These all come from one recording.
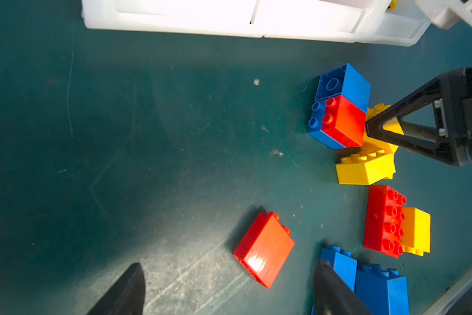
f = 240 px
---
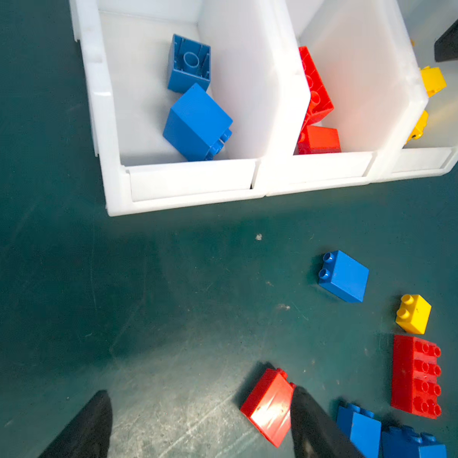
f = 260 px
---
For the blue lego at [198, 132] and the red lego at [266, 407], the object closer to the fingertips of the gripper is the red lego.
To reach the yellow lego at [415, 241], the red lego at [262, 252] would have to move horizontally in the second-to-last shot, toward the right.
